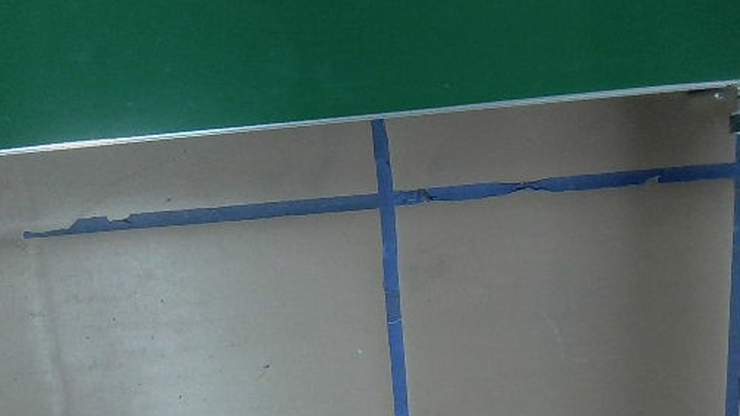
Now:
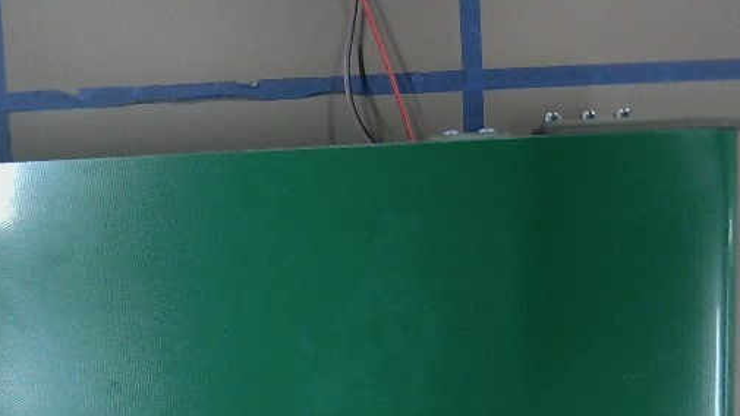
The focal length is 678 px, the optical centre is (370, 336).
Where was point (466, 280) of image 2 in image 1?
out of view
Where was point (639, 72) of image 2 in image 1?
out of view
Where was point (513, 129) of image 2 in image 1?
out of view
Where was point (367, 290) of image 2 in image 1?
out of view
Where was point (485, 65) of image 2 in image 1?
out of view
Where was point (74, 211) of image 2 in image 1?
out of view
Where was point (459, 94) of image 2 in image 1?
out of view
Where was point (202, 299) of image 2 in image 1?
out of view
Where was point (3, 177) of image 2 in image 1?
out of view
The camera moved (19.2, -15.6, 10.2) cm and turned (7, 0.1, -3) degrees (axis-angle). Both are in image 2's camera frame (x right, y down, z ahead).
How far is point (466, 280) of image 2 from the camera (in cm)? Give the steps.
Same point in image 1: out of view, so can't triangulate
Depth ≈ 27.1 cm
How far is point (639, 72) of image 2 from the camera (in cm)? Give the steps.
Same point in image 1: out of view, so can't triangulate
Depth ≈ 32.8 cm
